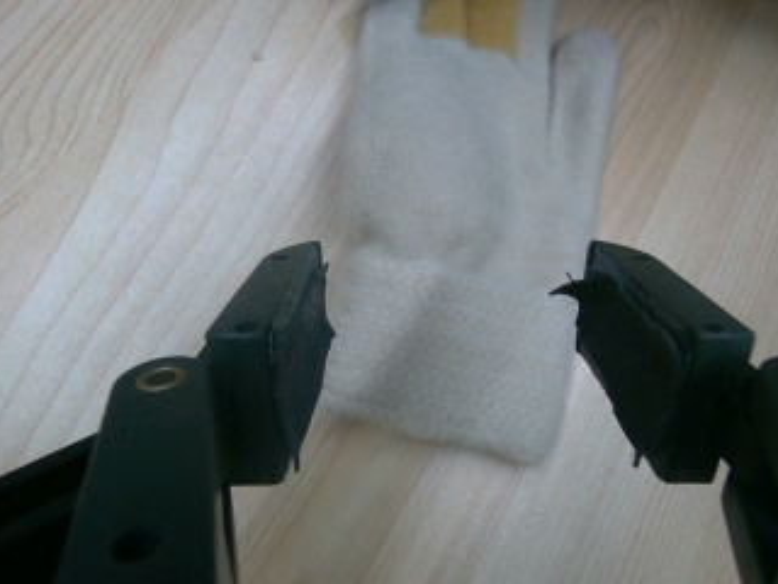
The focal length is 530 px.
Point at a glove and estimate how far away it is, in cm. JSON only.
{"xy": [463, 183], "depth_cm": 15.9}
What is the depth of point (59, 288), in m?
0.158
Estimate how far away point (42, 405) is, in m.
0.149
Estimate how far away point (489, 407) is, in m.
0.154
